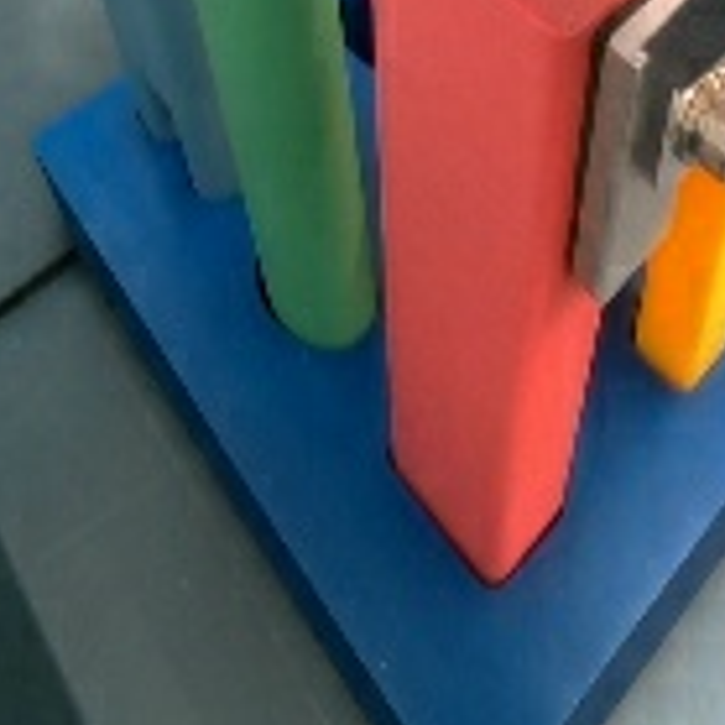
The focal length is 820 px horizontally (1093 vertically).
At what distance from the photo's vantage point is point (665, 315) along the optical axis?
8.24 inches

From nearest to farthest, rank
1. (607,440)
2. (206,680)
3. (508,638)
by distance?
(508,638)
(607,440)
(206,680)

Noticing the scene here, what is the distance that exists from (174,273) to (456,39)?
15.9 cm

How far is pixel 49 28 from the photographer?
32.5 cm

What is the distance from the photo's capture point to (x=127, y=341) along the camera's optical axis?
31.6 cm

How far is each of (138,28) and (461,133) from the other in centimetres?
14.6

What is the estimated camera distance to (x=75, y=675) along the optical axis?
260 millimetres

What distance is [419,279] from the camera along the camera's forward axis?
0.516ft

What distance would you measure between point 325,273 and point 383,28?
9.3 cm

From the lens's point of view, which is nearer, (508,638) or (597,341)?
(508,638)

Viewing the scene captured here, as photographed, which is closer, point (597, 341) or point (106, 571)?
point (597, 341)

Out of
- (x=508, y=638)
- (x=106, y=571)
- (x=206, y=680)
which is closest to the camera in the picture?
(x=508, y=638)

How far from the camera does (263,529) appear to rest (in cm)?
23.4

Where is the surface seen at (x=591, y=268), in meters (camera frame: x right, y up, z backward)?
(0.037, 0.011, -0.126)

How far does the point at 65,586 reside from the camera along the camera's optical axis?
10.78 inches

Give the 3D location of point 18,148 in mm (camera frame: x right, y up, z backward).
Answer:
(-129, 61, -324)

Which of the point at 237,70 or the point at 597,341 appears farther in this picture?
the point at 597,341

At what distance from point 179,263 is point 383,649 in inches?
4.52

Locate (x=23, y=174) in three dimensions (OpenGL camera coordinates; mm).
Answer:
(-127, 54, -325)

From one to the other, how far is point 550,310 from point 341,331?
0.344 ft

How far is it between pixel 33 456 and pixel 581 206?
0.232m

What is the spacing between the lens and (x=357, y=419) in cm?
22.8

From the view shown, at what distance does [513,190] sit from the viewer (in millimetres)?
121
